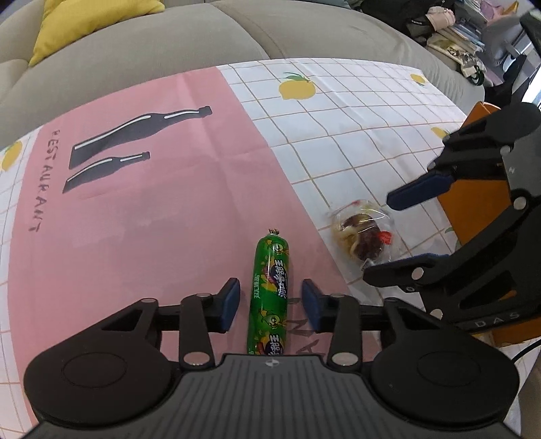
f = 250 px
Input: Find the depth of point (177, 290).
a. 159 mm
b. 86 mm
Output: a
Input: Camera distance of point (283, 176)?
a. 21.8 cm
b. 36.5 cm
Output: a
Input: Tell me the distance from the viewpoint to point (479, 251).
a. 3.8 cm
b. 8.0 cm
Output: b
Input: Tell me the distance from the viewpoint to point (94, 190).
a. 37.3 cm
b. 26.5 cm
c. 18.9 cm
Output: c
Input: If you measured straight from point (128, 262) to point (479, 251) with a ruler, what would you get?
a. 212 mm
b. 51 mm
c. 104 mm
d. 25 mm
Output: a
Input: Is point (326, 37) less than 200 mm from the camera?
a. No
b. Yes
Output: a
